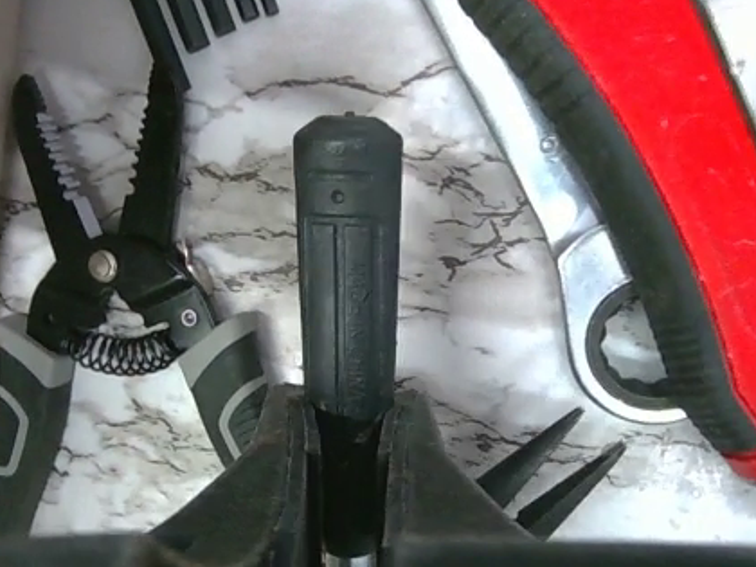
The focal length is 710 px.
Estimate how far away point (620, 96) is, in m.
0.13
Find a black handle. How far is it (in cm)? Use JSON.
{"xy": [348, 157], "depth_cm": 10.7}
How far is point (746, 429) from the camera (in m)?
0.13
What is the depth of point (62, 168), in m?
0.17
